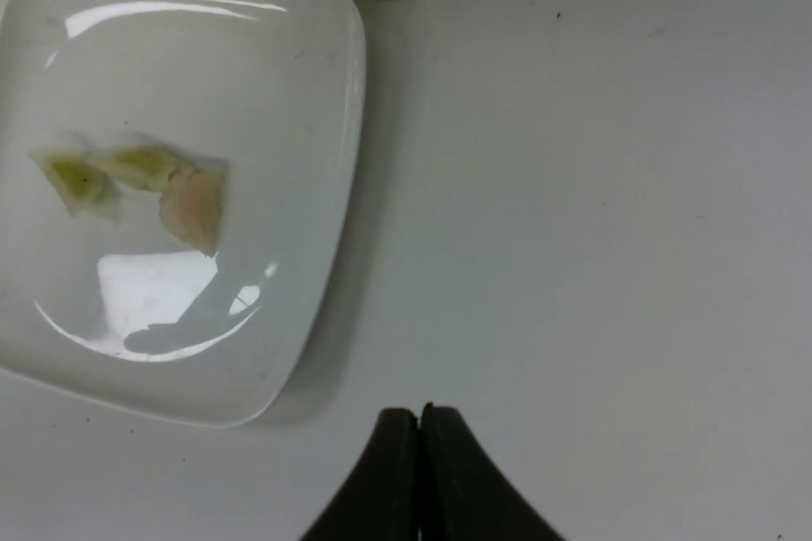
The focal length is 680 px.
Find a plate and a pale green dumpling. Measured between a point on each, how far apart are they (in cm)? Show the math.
Plate: at (159, 329), depth ≈ 37.0 cm
Pale green dumpling: at (138, 166), depth ≈ 37.4 cm
Difference in the image plane ≈ 9.0 cm
Depth difference = 37.4 - 37.0 = 0.4 cm
Distance = √(difference in the image plane² + depth difference²) = √(9.0² + 0.4²) = 9.0 cm
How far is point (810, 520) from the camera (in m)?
0.28
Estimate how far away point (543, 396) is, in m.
0.32
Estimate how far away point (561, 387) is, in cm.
31.7
